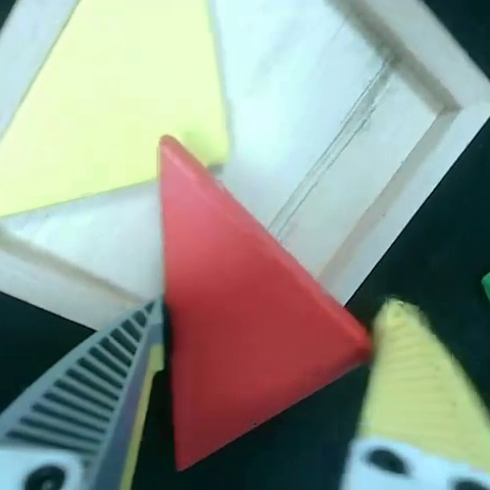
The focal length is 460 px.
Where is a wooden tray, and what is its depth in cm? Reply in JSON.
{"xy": [355, 99], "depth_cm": 13.5}
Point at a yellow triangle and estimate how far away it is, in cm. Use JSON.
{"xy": [129, 76], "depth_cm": 11.0}
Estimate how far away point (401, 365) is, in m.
0.096
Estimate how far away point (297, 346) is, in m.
0.116
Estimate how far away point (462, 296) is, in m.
0.181
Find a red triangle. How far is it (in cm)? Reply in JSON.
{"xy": [262, 337], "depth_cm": 11.9}
